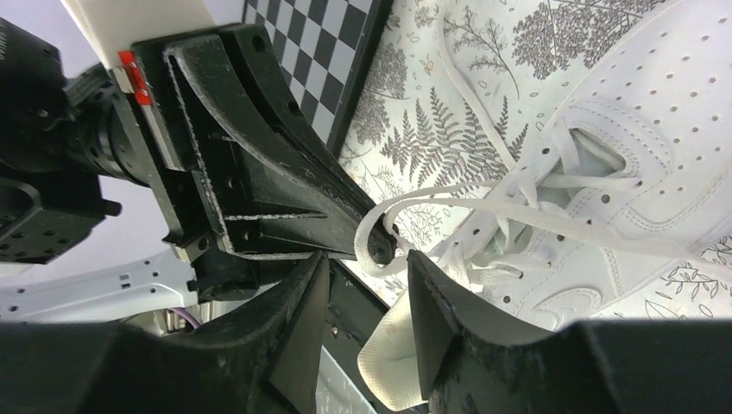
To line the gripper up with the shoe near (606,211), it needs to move 0.110 metres right.
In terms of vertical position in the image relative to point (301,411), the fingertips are further up.
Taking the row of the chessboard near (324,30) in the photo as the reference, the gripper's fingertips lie below it.
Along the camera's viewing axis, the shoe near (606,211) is 0.170 metres out.
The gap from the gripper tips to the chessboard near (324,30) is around 0.341 metres.
